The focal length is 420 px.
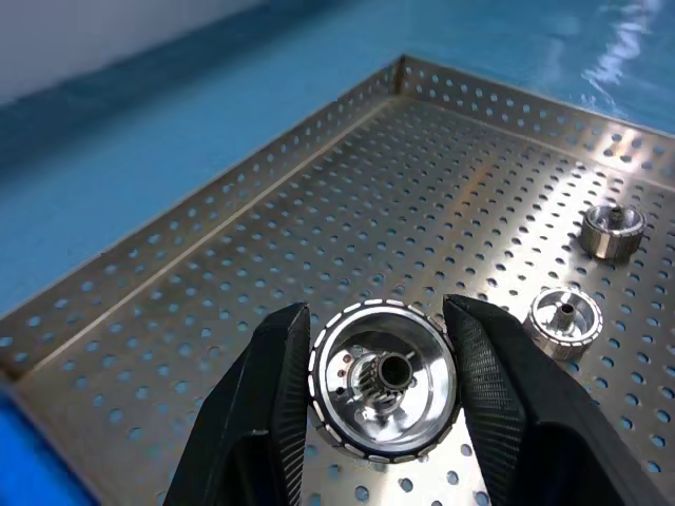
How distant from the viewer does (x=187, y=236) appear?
282 mm

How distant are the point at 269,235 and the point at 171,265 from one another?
6.8 cm

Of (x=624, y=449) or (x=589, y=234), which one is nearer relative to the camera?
(x=624, y=449)

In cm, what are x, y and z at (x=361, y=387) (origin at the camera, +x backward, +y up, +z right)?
(-9.6, -3.0, 0.6)

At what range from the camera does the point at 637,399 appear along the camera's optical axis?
221 mm

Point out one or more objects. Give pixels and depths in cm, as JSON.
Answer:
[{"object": "held metal roller", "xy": [384, 380], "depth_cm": 9.2}]

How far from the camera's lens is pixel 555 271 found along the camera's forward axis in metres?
0.276

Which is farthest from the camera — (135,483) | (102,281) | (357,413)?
(102,281)

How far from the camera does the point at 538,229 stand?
30.1 centimetres

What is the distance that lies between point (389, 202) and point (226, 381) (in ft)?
0.826

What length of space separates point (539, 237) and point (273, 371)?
27.3 cm

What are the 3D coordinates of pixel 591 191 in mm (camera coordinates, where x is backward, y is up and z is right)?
(-330, 52, 203)

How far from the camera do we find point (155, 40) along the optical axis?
0.508 metres

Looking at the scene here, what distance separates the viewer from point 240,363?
7.8 centimetres

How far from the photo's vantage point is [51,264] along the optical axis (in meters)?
0.289

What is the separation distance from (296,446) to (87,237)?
11.55 inches

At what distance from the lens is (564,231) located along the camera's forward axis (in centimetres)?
30.0

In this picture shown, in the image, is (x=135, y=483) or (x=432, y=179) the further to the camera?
(x=432, y=179)
